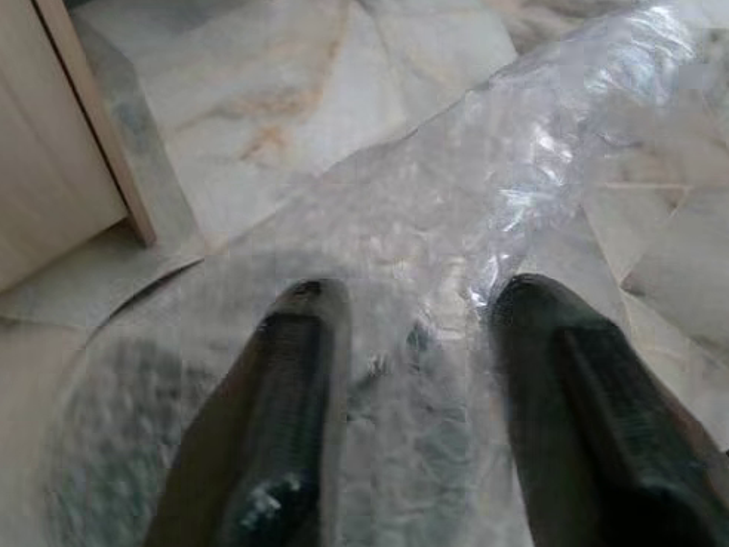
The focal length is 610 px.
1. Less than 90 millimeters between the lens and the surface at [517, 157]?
No.
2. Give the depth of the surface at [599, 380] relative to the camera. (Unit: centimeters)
6.6 centimeters.
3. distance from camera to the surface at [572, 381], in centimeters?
6.8 centimeters.
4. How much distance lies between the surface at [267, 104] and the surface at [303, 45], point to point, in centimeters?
12.4 centimeters.
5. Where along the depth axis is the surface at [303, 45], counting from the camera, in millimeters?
918 millimeters.
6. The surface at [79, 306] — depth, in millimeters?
736 millimeters.
